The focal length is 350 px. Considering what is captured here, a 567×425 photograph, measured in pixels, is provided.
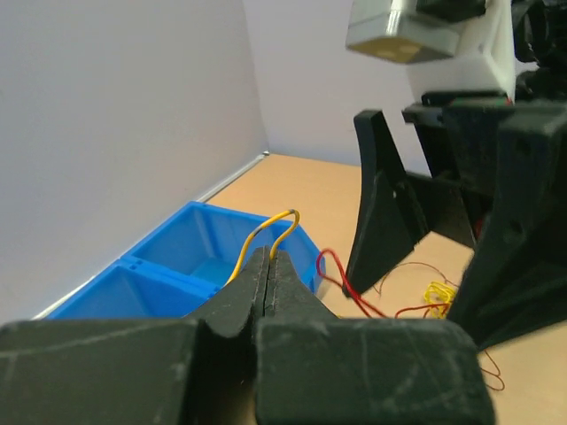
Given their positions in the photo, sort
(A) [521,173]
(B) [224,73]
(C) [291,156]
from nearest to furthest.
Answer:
(A) [521,173], (B) [224,73], (C) [291,156]

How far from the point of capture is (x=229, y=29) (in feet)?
2.54

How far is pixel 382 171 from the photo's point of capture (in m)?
0.21

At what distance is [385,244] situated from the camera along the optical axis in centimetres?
23.1

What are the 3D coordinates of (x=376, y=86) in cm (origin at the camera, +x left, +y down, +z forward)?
(-19.2, -27.9, 73.4)

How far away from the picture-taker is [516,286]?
0.15m

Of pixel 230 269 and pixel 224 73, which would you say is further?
pixel 224 73

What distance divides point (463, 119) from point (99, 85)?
590 mm

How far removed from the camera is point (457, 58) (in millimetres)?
159

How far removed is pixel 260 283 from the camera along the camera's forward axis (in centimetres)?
10.2

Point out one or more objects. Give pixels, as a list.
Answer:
- yellow wire (285,212)

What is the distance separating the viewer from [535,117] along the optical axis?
4.91 inches

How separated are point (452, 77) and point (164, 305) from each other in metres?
0.42

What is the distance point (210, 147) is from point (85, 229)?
1.072ft

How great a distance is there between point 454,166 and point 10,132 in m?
0.57

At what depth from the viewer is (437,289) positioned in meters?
0.49

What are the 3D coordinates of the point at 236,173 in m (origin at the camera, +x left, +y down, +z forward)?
(0.127, -0.113, 0.887)

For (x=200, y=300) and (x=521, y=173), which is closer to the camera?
(x=521, y=173)
